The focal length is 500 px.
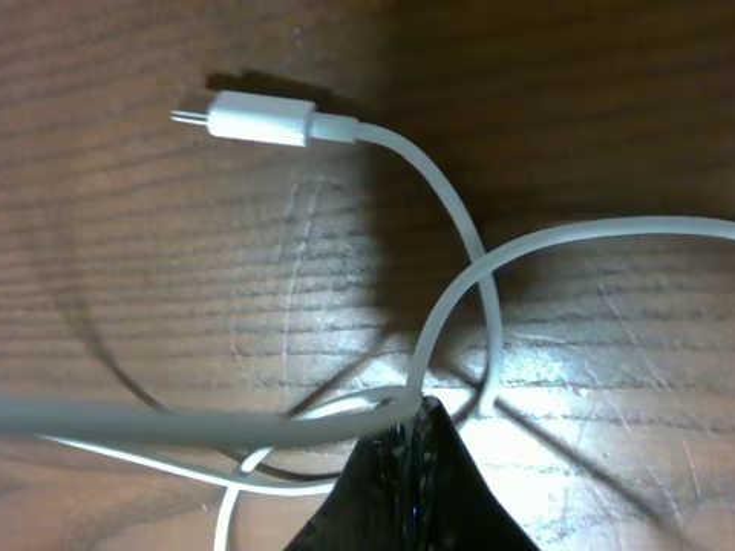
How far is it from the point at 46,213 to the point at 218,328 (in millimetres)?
46

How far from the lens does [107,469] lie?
0.144 m

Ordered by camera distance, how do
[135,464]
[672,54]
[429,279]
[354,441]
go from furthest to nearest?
[135,464], [354,441], [429,279], [672,54]

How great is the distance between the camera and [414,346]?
0.105m

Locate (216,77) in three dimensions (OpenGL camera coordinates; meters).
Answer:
(-0.028, 0.037, -0.094)

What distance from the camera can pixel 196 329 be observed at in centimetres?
11.7

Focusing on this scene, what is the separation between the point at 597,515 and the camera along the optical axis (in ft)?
0.361

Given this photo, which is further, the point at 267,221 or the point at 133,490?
the point at 133,490

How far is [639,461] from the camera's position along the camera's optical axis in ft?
0.336

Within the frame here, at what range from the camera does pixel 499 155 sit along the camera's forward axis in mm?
86

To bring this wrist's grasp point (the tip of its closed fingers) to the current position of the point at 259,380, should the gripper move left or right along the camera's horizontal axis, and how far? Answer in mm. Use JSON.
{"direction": "left", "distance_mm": 31}

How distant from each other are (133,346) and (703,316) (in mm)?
125

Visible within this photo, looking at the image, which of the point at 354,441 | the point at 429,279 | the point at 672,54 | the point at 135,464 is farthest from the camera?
the point at 135,464

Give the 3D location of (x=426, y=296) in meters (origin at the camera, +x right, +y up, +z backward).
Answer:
(0.012, -0.004, -0.100)

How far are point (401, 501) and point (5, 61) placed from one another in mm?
113

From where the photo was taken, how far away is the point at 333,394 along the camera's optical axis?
115 mm

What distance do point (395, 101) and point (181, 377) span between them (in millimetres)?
83

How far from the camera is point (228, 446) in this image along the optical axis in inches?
5.01

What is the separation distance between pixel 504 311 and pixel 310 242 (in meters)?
0.041

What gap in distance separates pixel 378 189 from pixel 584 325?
0.156 ft

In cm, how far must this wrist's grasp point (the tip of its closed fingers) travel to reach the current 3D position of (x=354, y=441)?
2.6

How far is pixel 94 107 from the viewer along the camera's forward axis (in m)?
0.102

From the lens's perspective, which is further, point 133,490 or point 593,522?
point 133,490

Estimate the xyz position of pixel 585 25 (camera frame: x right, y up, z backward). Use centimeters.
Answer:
(3.4, 3.9, -7.6)

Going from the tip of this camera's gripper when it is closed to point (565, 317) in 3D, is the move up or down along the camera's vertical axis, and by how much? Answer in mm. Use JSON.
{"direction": "up", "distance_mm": 26}

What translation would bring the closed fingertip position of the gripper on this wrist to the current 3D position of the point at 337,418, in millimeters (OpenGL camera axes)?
(-12, 1, -21)

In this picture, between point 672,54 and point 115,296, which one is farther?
point 115,296
